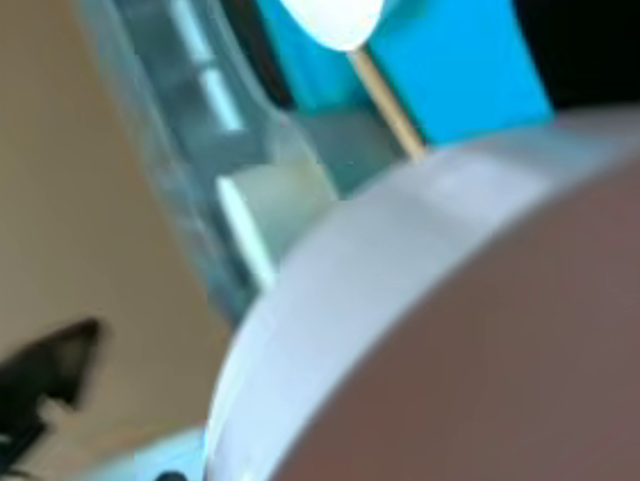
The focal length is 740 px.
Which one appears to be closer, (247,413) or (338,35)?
(247,413)

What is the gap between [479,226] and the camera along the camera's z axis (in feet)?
0.257

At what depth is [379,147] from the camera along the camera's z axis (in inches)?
14.84

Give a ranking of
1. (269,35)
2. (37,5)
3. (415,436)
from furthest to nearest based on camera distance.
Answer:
(37,5)
(269,35)
(415,436)

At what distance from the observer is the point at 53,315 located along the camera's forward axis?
949mm

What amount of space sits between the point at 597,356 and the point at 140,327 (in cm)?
91.1

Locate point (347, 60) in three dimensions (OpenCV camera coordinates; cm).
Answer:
(1.3, -9.7, 40.8)

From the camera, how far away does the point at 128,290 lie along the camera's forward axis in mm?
978

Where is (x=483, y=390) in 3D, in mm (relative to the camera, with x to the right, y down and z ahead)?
(26, 25, 127)

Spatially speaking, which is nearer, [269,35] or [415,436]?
[415,436]

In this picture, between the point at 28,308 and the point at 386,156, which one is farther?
the point at 28,308

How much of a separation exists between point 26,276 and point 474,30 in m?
0.805

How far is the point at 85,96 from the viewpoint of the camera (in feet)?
3.078

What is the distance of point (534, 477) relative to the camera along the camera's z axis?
13.5 cm

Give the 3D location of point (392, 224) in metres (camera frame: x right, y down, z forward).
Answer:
(0.009, -0.002, 0.093)

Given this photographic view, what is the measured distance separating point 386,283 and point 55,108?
93.5 centimetres

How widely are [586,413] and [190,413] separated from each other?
0.934 meters

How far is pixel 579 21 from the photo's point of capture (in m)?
0.185

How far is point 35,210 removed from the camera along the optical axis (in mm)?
935

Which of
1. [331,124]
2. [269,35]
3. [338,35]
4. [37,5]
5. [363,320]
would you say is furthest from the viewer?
[37,5]

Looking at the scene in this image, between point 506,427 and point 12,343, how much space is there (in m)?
0.928

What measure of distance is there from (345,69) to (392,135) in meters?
0.061

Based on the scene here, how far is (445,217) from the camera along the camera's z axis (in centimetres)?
8.5
